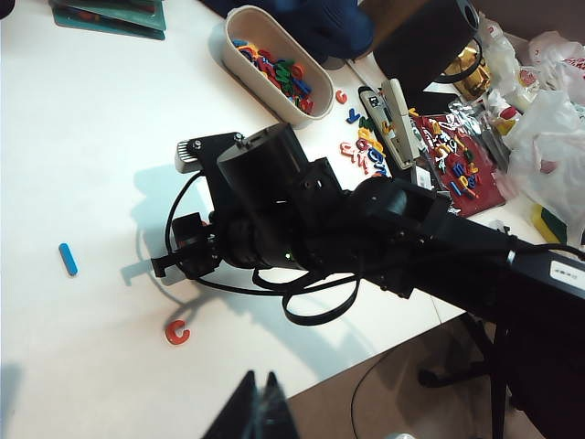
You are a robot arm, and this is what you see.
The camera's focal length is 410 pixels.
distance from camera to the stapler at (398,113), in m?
0.73
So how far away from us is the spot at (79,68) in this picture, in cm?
47
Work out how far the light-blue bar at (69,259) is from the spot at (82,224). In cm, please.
4
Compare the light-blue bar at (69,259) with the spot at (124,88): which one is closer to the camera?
light-blue bar at (69,259)
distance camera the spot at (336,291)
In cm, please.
57
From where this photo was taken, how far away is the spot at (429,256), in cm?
25
